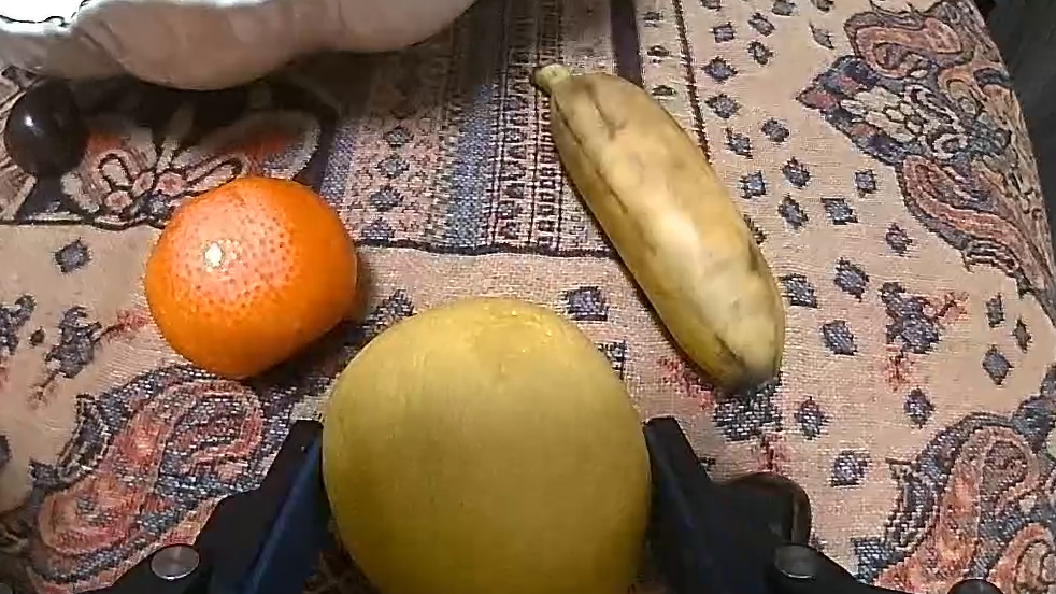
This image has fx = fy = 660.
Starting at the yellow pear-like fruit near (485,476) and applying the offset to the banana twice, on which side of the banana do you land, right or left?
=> right
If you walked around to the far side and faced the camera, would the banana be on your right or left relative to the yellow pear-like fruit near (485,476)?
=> left
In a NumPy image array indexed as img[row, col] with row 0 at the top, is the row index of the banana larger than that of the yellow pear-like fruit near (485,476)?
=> no
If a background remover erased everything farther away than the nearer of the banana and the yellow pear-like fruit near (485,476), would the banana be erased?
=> yes
